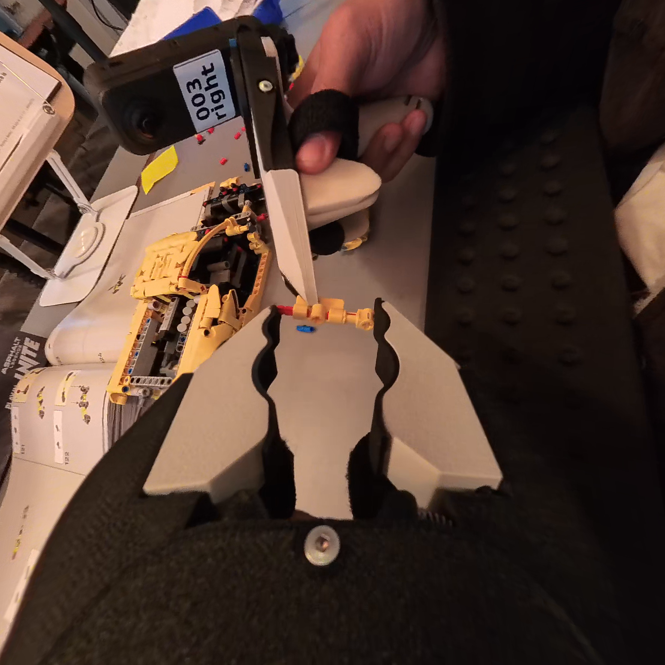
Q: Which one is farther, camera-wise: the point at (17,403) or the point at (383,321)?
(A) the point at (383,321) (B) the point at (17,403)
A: (B)
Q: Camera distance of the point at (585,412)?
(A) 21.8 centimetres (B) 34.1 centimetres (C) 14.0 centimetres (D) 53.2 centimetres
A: (C)
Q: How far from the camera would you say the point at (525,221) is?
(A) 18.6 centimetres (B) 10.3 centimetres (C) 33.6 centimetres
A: (A)
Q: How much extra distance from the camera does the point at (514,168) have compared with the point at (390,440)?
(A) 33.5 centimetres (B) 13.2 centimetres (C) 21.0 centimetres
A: (B)
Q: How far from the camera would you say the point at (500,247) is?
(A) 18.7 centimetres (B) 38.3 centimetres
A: (A)
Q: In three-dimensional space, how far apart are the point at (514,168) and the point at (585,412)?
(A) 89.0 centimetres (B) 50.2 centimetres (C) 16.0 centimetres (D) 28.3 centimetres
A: (C)
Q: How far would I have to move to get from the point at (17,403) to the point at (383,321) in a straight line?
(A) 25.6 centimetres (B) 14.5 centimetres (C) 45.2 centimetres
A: (C)
